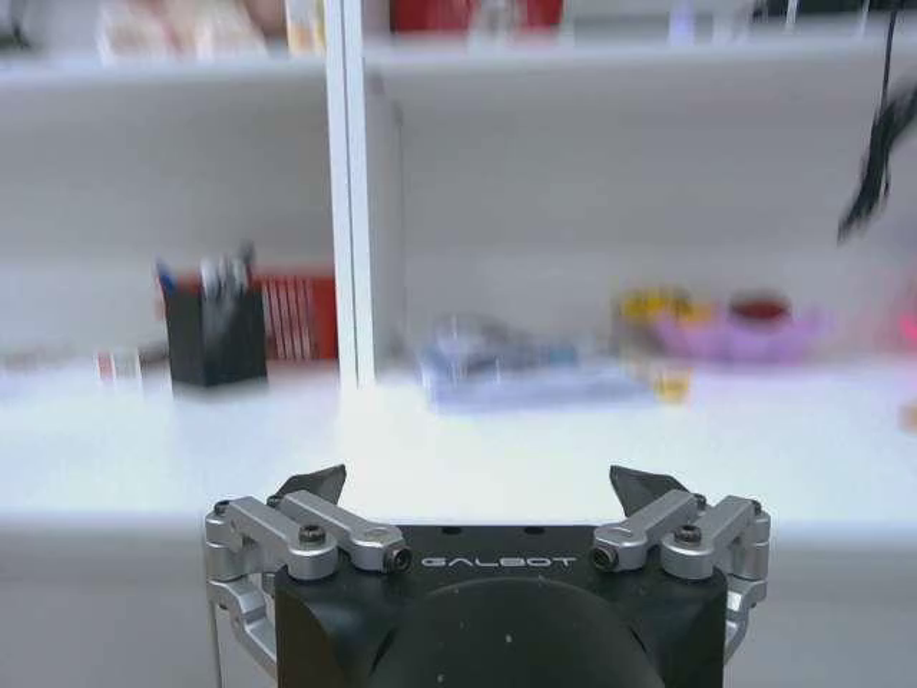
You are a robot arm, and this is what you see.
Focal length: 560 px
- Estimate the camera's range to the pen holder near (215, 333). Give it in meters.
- 0.547 m.
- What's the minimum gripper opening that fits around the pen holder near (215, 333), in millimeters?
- 97 mm.
